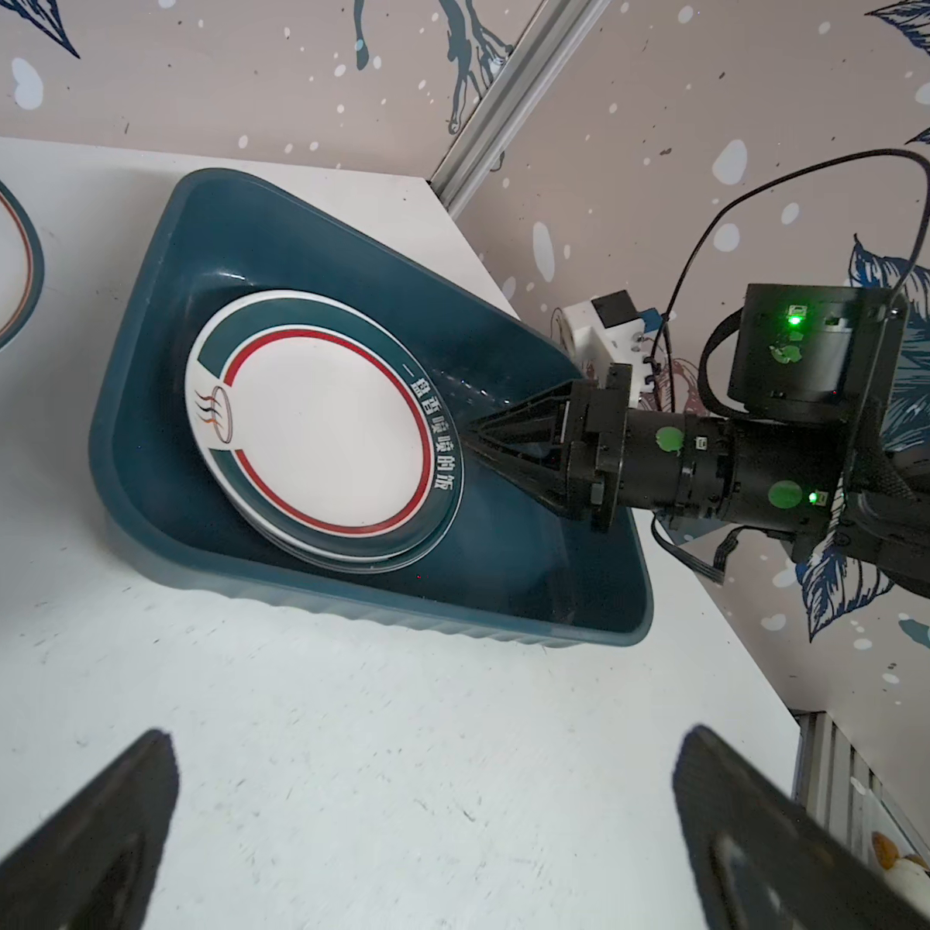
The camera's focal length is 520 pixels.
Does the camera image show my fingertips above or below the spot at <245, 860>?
above

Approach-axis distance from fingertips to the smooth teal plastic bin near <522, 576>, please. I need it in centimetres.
25.5 centimetres

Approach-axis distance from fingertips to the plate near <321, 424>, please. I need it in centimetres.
24.7 centimetres

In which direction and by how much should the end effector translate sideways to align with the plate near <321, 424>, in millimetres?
62 millimetres to the left

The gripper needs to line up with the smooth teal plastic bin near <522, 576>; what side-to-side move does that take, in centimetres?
7.9 centimetres to the right

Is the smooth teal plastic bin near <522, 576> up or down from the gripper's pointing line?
down

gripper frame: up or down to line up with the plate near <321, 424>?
down

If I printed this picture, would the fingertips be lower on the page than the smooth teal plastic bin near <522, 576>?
yes

